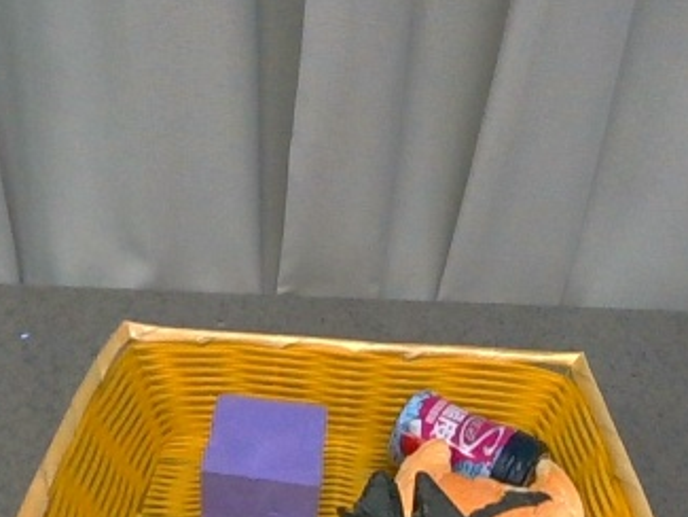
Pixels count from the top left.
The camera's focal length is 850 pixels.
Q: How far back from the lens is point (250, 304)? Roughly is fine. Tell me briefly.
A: 25in or so.
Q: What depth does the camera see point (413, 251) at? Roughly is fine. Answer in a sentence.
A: It's about 26in away.
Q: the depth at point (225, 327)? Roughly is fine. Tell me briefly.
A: 24in from the camera.
